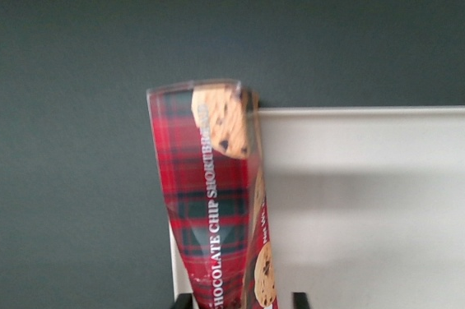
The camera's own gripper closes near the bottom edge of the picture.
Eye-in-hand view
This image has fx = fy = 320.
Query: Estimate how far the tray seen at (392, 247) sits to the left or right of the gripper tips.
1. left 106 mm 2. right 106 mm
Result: 2.
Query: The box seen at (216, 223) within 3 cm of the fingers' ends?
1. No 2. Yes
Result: 1.
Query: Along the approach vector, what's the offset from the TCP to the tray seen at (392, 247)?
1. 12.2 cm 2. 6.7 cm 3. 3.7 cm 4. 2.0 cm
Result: 2.
